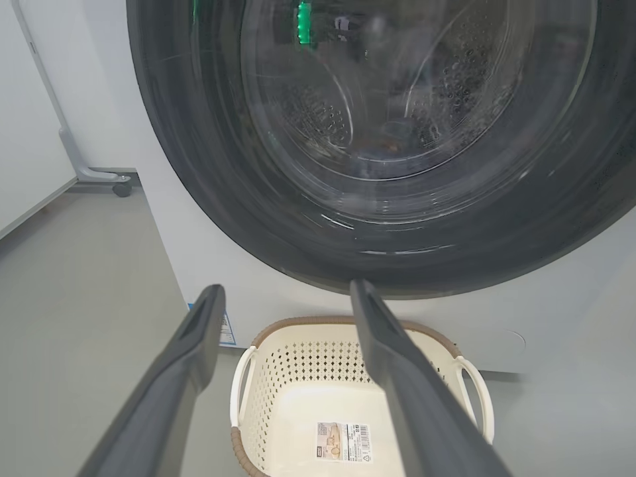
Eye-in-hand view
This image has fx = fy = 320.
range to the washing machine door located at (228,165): 34.9 centimeters
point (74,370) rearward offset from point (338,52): 19.0 centimeters
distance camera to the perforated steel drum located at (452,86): 34.7 centimeters
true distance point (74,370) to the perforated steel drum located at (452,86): 72.3 centimeters
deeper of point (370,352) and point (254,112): point (254,112)
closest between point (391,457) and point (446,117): point (446,117)
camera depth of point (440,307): 46.7 centimeters
